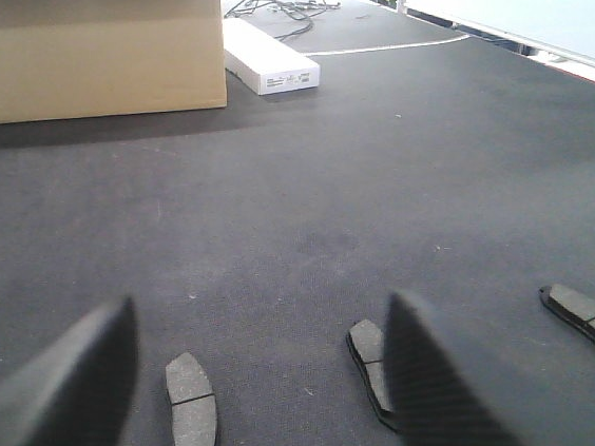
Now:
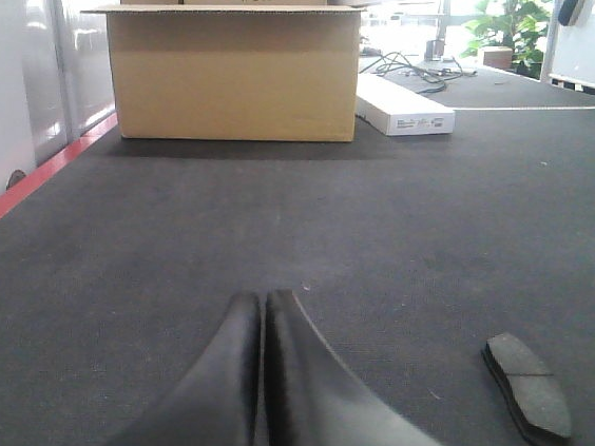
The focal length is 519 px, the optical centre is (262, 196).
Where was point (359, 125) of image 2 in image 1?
[232, 84]
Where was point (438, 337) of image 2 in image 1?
[310, 330]
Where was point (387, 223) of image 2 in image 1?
[263, 206]
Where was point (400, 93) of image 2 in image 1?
[267, 45]
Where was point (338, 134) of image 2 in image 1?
[211, 100]
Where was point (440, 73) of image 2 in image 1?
[306, 6]
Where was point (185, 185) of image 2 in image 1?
[57, 183]
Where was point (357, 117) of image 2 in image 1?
[228, 77]
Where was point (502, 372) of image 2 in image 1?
[362, 361]
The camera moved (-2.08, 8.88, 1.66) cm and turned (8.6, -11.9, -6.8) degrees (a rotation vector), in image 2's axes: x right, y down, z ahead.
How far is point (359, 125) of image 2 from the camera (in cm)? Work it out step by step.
In image 1: (232, 84)
Lens distortion: small
With the camera's turn undone = (232, 84) rotated by (-8.6, 11.9, 6.8) degrees = (349, 166)
Parallax in y = 166 − 125 = 41 px
Pixels from centre = 166 − 196 = -30 px
Depth = (focal length × move down − pixels from centre × move ahead) / parallax = (519 × 8.88 − (-30) × 1.66) / 41 = (4608.72 − (-49.8)) / 41 = 4658.52 / 41 = 113.6 cm
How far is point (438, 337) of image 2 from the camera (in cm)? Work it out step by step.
In image 1: (310, 330)
Lens distortion: small
With the camera's turn undone = (310, 330) rotated by (-8.6, 11.9, 6.8) degrees = (405, 437)
Parallax in y = 437 − 337 = 100 px
Pixels from centre = 437 − 196 = 241 px
Depth = (focal length × move down − pixels from centre × move ahead) / parallax = (519 × 8.88 − 241 × 1.66) / 100 = (4608.72 − 400.06) / 100 = 4208.66 / 100 = 42.1 cm
